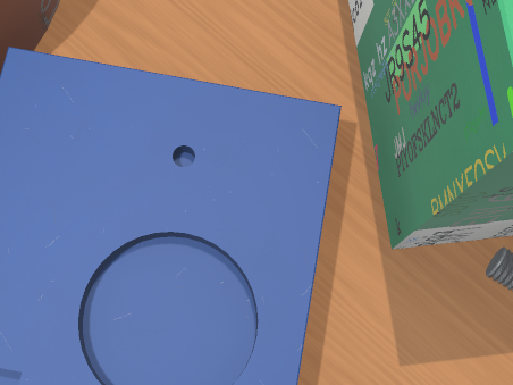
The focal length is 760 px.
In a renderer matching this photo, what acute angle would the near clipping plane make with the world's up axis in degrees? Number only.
75
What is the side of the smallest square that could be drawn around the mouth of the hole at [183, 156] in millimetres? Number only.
7
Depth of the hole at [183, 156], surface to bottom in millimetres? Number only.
7
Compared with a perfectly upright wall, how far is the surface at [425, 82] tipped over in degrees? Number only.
0
